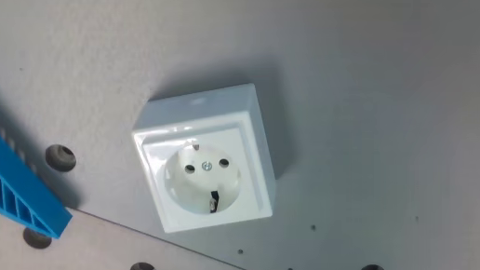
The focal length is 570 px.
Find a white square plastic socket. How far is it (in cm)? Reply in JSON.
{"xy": [200, 141], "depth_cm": 28.2}
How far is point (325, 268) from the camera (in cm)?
37.7
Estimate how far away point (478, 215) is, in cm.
35.7
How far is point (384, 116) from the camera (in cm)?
32.6
